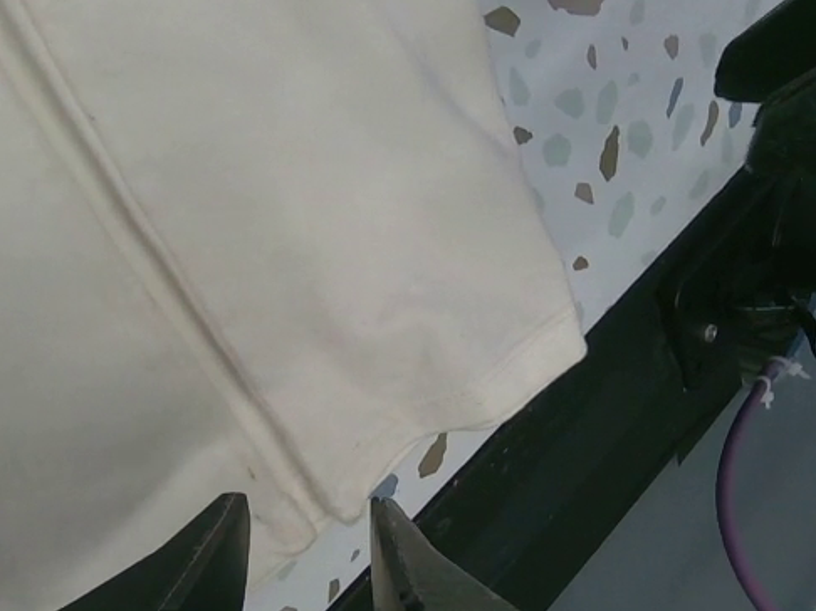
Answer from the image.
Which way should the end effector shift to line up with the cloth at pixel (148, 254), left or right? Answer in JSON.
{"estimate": "left"}

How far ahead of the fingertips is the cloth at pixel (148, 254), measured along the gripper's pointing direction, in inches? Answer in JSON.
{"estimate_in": 2.3}

